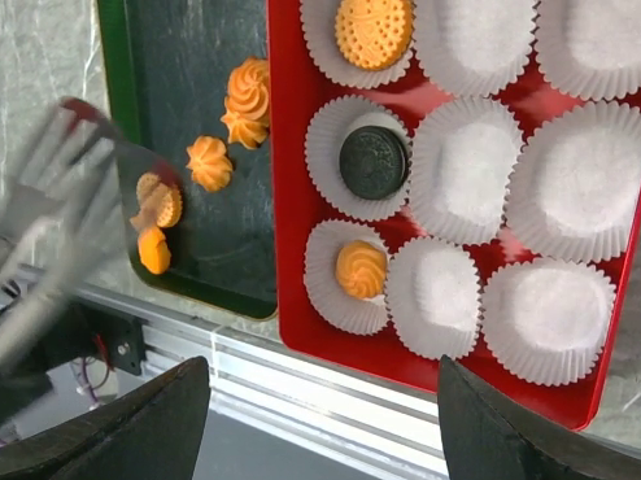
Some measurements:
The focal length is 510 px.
<question>Would the part of the dark tray at [170, 49] be in the half of this photo touching the neighbouring image if the neighbour went on the right?</question>
<answer>No</answer>
<question>Would a small pan to the right move the dark tray at [170, 49] closer to the edge of the picture?</question>
<answer>Yes</answer>
